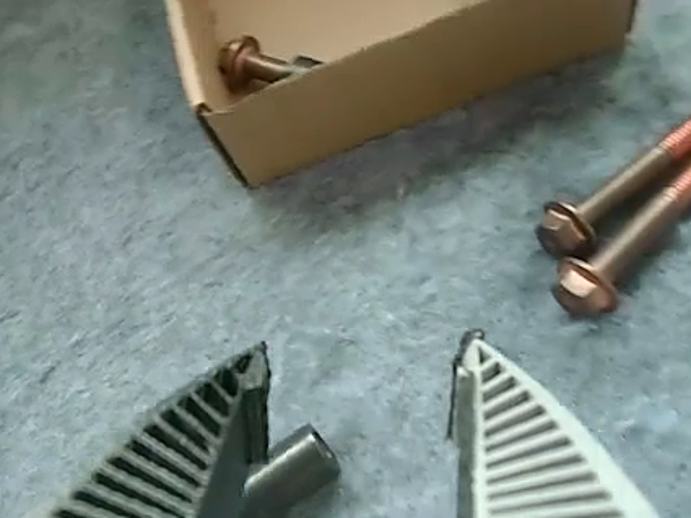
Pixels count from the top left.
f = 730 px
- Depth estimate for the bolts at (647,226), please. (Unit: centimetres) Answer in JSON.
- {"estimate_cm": 22.5}
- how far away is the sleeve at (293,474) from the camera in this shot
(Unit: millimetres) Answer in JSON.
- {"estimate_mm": 213}
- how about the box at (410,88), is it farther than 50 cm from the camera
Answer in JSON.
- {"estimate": false}
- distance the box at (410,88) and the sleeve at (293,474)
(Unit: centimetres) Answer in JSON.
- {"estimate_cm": 13.5}
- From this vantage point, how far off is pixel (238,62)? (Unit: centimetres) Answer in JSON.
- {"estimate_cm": 28.6}
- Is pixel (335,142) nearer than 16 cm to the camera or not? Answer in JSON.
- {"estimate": false}
